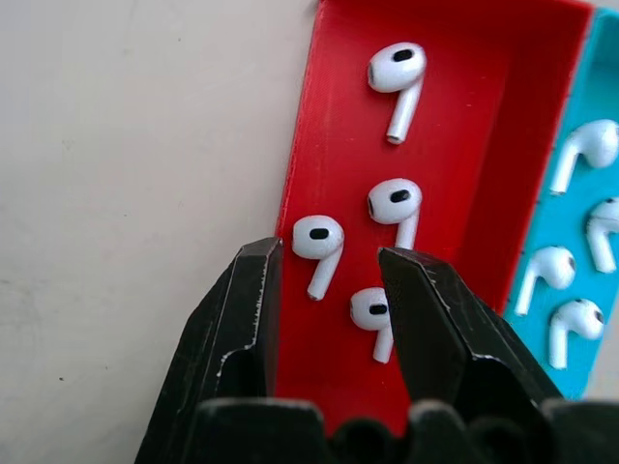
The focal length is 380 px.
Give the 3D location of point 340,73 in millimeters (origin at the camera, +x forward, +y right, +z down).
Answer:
(126, 12, -52)

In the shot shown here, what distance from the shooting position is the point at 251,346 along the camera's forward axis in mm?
61

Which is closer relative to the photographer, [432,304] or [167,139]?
[432,304]

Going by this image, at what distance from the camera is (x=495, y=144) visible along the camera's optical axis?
13.2 centimetres

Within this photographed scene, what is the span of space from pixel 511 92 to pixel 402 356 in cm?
10.0

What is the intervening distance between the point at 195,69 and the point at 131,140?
3.2 cm

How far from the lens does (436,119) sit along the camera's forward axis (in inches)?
5.21

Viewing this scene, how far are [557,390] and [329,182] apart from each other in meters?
0.09

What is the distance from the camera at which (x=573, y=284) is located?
14.5cm

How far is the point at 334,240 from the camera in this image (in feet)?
0.42

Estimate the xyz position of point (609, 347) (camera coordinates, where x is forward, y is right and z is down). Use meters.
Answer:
(0.157, 0.128, 0.050)

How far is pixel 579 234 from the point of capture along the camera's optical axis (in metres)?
0.14

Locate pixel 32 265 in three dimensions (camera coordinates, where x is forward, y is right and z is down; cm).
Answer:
(12.7, -9.1, 1.2)

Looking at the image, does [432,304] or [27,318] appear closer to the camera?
[432,304]

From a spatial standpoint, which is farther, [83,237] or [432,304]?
[83,237]

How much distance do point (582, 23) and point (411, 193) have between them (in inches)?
2.59

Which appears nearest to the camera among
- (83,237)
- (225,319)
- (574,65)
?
(225,319)

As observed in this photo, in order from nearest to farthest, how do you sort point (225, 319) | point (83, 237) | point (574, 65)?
point (225, 319)
point (574, 65)
point (83, 237)

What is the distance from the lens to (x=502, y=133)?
5.13 inches

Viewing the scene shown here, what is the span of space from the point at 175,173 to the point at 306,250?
5.1cm

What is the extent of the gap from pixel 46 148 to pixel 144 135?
32mm

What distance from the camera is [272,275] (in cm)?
7.9

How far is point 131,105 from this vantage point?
4.92 inches
